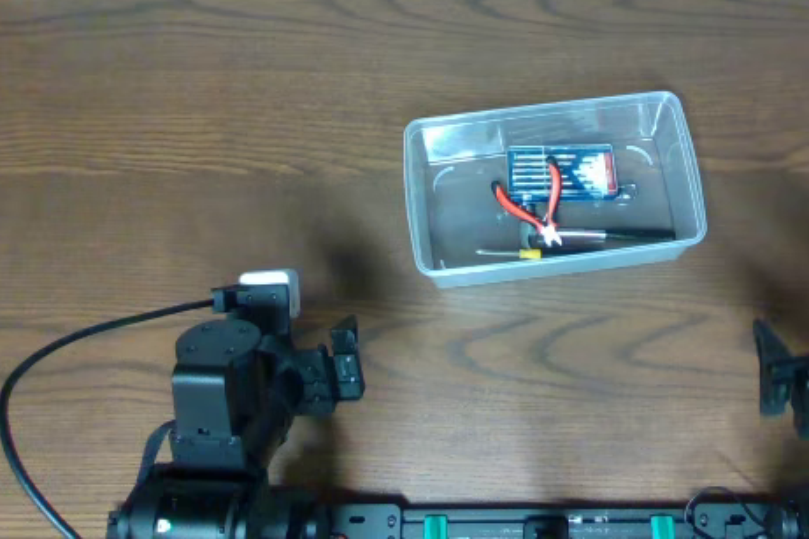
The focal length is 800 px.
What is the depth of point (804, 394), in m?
0.605
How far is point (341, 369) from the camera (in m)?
0.685
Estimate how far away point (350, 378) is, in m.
0.689
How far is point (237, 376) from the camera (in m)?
0.544
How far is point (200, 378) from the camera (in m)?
0.522
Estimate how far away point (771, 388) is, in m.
0.628
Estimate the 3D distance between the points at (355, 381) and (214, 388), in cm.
18.0
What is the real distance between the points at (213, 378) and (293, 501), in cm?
22.7
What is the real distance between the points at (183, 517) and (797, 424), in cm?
45.1
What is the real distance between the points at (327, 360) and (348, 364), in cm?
2.5
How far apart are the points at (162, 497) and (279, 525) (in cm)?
18.6
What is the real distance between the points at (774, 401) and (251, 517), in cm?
40.0
